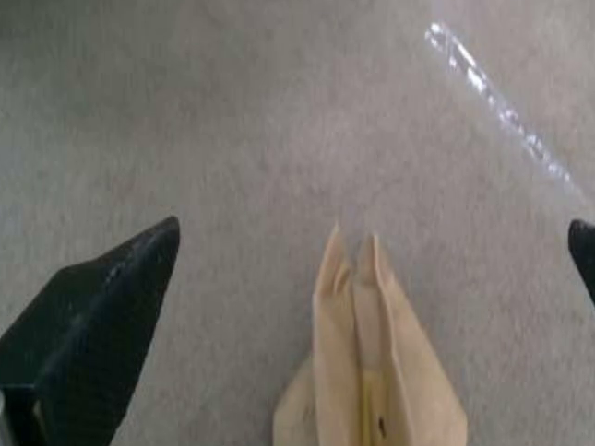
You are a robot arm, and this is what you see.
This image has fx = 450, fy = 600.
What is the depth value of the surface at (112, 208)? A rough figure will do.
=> 11 inches.
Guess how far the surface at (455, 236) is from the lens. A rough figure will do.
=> 11 inches.
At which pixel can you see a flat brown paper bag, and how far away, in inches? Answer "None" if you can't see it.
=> (369, 397), 9 inches
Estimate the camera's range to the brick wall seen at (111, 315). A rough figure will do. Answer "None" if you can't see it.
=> None
